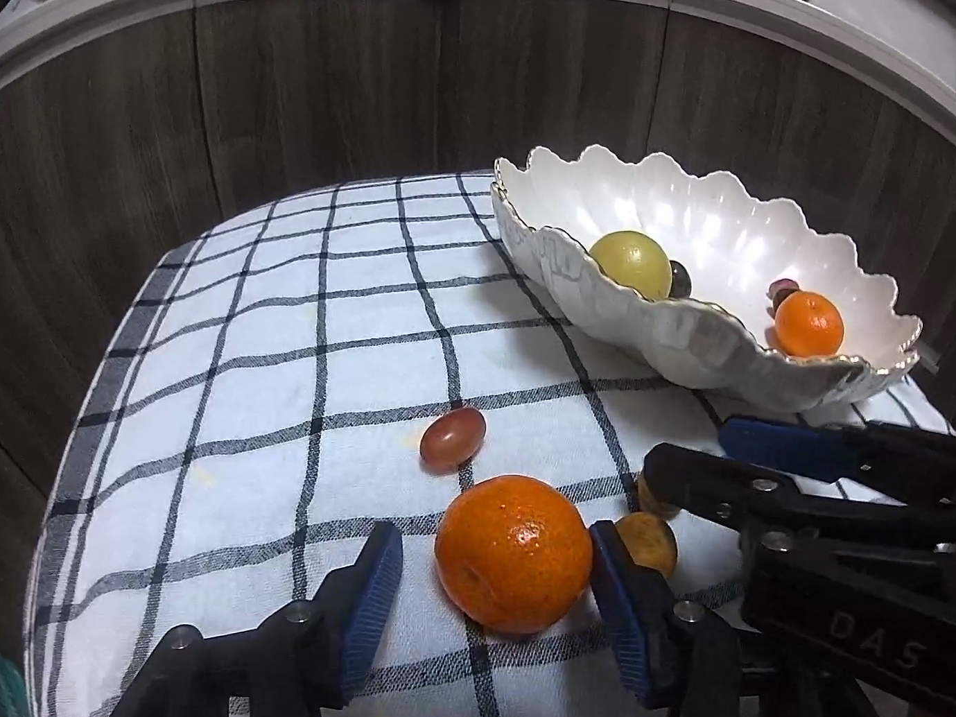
### Suppose the loose tangerine near column 514, row 552 were placed in the red grape near column 451, row 439's spot. Would it appear larger in the camera image than it does now?
No.

### If a depth map placed the red grape near column 451, row 439 at the distance where the loose tangerine near column 514, row 552 really is, would the mapped distance for the red grape near column 451, row 439 be too high or too low?
Too low.

